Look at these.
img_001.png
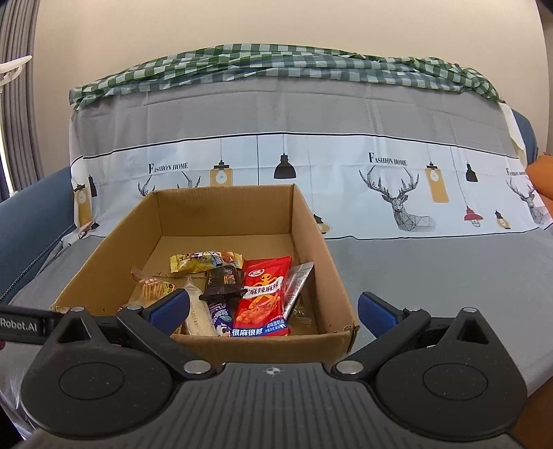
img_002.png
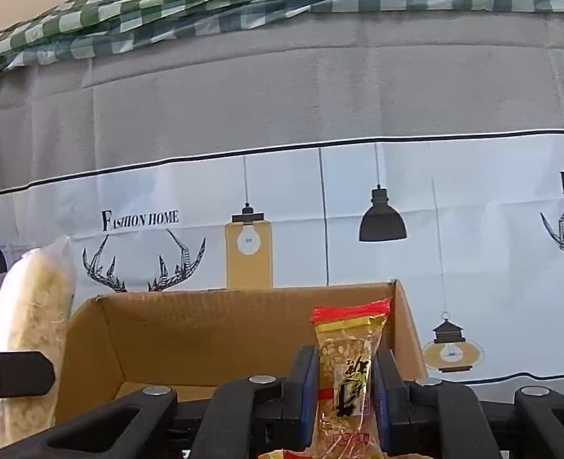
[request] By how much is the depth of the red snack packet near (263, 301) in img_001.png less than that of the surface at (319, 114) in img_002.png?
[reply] 30.3cm
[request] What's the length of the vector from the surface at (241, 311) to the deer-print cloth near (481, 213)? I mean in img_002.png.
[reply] 31.7cm
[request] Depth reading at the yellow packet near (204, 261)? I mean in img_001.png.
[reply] 39.0cm
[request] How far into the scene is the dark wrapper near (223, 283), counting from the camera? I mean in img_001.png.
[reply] 31.7cm
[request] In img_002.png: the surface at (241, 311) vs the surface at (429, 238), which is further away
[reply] The surface at (429, 238)
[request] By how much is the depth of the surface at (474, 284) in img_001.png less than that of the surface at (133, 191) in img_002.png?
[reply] 26.2cm
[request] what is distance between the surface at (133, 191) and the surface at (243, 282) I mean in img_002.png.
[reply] 19.9cm
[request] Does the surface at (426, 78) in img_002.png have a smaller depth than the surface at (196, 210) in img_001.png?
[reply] No
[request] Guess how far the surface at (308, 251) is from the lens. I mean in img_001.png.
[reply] 35.3cm
